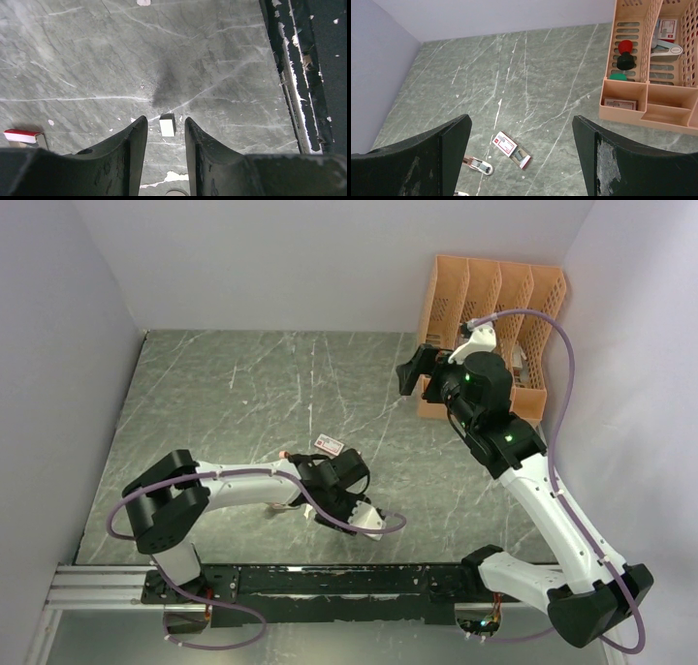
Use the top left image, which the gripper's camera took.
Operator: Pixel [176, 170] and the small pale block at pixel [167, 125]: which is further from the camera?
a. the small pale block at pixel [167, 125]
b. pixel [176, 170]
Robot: b.
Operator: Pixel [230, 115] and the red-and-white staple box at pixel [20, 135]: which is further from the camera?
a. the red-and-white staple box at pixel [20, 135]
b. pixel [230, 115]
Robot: a.
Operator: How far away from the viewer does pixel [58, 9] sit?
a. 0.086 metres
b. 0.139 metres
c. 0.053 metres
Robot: b.
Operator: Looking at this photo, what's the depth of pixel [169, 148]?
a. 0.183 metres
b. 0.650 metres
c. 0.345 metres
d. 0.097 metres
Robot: a.
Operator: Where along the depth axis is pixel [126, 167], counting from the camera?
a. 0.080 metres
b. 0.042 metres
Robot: a.
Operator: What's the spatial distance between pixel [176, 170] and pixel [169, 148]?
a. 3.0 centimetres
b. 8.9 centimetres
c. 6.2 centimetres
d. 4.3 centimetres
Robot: a.
